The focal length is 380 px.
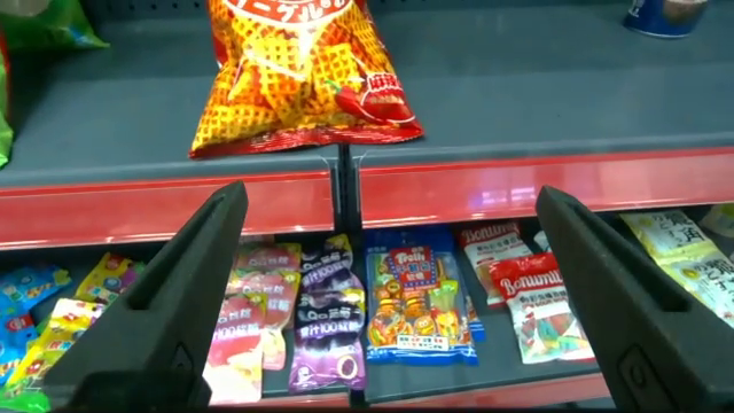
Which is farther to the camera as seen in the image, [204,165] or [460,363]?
[460,363]

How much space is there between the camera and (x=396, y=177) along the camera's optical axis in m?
0.238

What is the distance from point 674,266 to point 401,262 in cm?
46.8

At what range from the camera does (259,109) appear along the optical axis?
0.221 m

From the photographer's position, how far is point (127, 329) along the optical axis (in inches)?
2.81

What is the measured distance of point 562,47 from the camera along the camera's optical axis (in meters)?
0.367

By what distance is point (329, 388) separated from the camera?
0.513m

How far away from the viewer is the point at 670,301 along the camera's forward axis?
7.9cm

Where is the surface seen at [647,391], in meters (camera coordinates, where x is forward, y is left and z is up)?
(0.076, -0.057, -0.036)

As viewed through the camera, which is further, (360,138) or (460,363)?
(460,363)

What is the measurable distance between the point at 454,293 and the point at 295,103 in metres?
0.444

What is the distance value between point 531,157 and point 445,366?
389mm

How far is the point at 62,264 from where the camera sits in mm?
653

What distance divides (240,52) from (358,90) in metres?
0.071

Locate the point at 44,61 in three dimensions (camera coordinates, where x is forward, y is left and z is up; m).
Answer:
(0.353, 0.297, 0.141)

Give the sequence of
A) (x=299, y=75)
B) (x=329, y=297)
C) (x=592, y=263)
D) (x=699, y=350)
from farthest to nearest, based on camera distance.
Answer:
(x=329, y=297) → (x=299, y=75) → (x=592, y=263) → (x=699, y=350)

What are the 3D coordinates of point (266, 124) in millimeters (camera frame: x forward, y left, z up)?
(229, 59, 53)

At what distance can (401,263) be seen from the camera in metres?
0.614

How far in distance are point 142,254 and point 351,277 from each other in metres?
0.367

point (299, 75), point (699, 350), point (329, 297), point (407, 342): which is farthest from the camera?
point (329, 297)

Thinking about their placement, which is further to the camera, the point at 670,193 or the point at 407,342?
the point at 407,342

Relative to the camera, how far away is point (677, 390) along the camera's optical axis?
6.8 cm

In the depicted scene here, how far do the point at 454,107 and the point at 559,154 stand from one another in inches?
3.25
